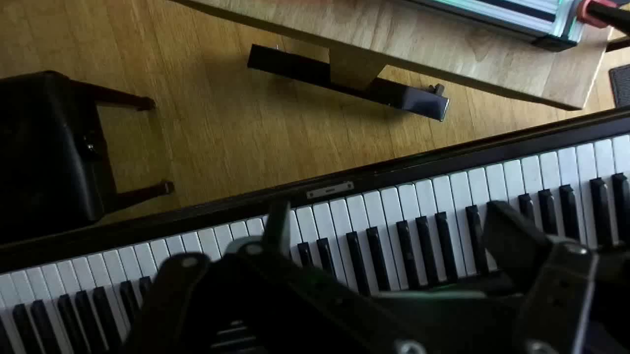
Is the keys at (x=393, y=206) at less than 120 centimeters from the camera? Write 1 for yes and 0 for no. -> 1
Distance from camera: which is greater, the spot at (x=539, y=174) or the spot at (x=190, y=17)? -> the spot at (x=190, y=17)
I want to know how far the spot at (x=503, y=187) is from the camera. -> about 48.3 centimeters
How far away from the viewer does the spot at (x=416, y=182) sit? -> about 48.6 centimeters
